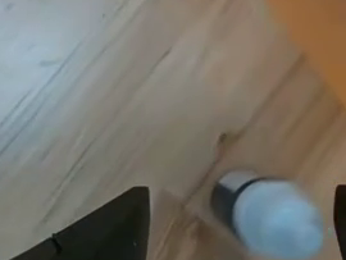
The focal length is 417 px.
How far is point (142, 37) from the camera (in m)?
0.128
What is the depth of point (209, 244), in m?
0.133
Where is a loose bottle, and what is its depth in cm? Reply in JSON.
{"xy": [268, 214], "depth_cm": 9.5}
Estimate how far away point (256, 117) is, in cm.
13.7
